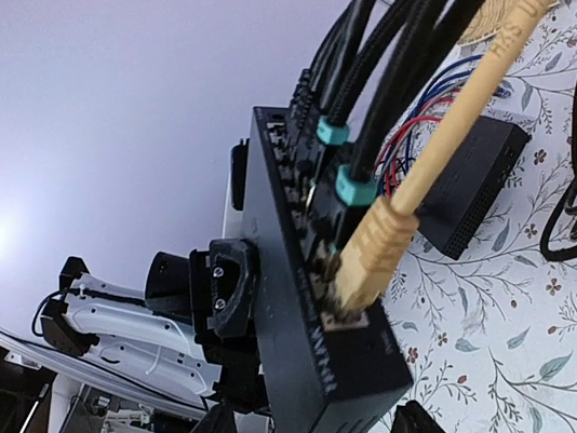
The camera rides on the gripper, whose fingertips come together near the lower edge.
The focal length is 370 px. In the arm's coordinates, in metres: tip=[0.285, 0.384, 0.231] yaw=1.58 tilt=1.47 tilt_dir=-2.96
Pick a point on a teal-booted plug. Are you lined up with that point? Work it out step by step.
Teal-booted plug: at (331, 135)
Going straight down, the gripper lands at: (315, 419)
Offset right in the picture ≈ 0.052 m
Offset up in the picture ≈ 0.062 m
Picture right, in the arm's axes = (cos(yaw), sin(yaw)) = (cos(1.58), sin(1.58)) = (-0.009, 1.000)
Picture up, in the arm's axes = (-sin(yaw), cos(yaw)) = (-1.000, -0.009)
Move = offset right · picture right + offset up · picture up = 0.052 · (-0.009, 1.000) + 0.062 · (-1.000, -0.009) = (-0.062, 0.051) m
Target = tip + move = (0.285, 0.384) + (-0.062, 0.051) = (0.223, 0.435) m
Distance to move = √((-0.062)² + 0.051²) = 0.080 m
Lined up (within 0.02 m)? 0.080 ≥ 0.02, so no
